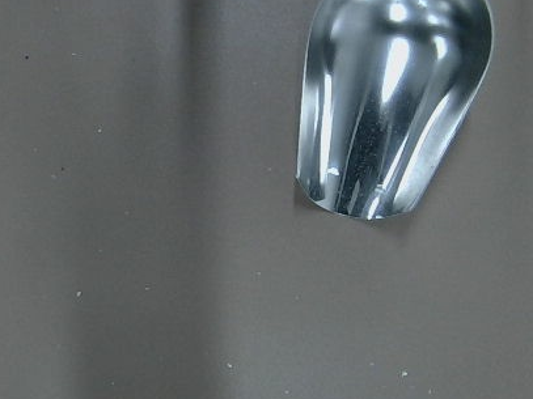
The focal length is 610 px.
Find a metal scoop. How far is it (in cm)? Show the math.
Location: (400, 39)
Endpoints: (309, 34), (486, 64)
Size in the image = √((486 − 309)² + (64 − 34)²) = 180 px
Physical size ≈ 9.5 cm
Distance from the camera = focal length × physical size ÷ size in the image = 610 × 9.5 ÷ 180 = 32.2 cm
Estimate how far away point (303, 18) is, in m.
0.373
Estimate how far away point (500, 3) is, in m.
0.362
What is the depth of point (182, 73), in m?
0.378
